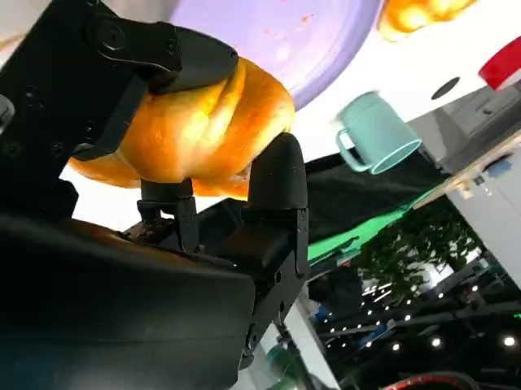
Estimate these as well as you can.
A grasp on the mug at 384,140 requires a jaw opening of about 109mm.
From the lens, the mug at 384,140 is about 416mm away.
